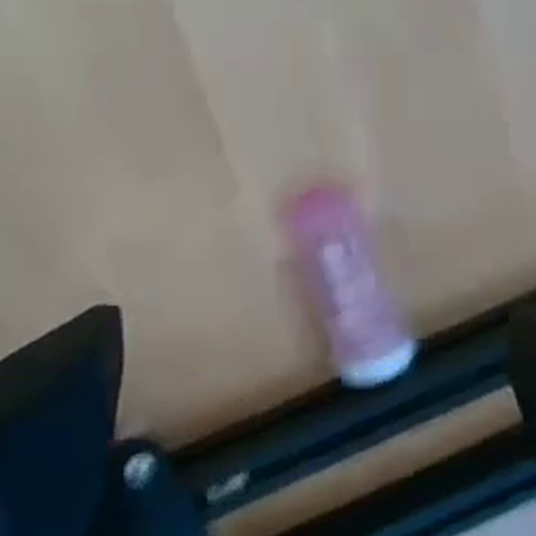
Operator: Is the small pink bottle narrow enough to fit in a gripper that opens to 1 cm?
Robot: No
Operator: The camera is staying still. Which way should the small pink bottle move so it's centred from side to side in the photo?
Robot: Left
